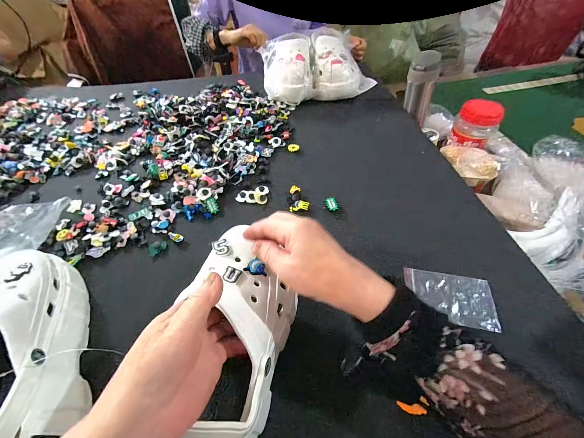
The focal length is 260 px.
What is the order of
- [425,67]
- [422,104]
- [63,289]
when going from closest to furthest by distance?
[63,289]
[425,67]
[422,104]

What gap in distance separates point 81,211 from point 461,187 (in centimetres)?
69.3

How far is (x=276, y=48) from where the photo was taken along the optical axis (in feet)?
2.457

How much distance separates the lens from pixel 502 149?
67.8cm

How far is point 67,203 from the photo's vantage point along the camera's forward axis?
1.474 ft

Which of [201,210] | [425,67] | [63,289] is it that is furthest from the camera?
[425,67]

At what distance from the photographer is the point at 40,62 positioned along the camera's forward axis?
1876mm

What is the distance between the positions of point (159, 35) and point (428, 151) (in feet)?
4.292

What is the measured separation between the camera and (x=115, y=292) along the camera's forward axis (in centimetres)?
36.2

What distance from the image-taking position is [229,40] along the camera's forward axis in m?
0.846

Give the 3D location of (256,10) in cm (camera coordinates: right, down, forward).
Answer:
(-12.6, -74.7, 93.4)

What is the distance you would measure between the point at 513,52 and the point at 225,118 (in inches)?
77.67

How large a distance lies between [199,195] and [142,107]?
43.9 cm

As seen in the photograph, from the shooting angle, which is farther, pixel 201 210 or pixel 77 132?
pixel 77 132

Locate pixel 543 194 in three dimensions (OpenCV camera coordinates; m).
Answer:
(0.546, -0.052, 0.564)

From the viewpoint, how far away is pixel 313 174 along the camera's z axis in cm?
51.7

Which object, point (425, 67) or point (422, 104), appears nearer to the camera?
point (425, 67)

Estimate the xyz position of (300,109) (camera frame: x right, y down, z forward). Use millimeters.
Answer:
(23, -297, 704)

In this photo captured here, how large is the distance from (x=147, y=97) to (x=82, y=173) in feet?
1.082

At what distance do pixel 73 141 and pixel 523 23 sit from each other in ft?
7.628

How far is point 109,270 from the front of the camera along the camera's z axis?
38.7 cm

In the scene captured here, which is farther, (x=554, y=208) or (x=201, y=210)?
(x=554, y=208)

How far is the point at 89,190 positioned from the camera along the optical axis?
50.0cm
